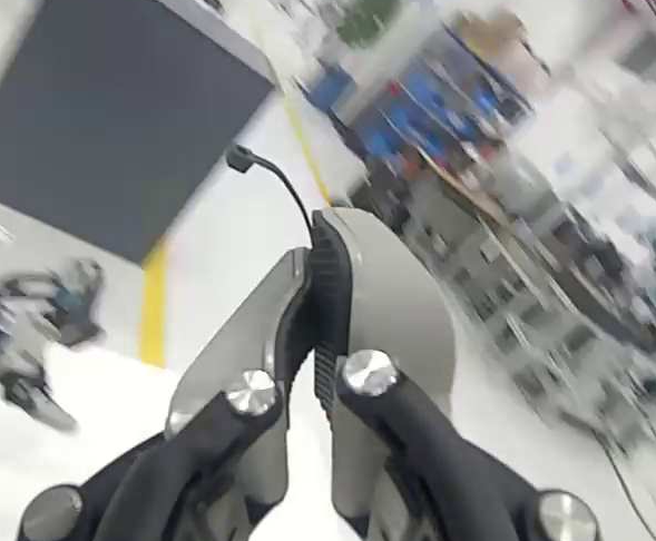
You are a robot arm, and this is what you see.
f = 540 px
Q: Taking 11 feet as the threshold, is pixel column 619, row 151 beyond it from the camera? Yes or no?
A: yes
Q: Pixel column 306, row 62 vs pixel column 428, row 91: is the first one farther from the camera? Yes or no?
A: yes
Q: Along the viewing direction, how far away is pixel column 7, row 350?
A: 1.6 feet
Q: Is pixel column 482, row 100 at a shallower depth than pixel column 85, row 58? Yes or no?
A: no
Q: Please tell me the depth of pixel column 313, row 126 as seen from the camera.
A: 21.2 feet
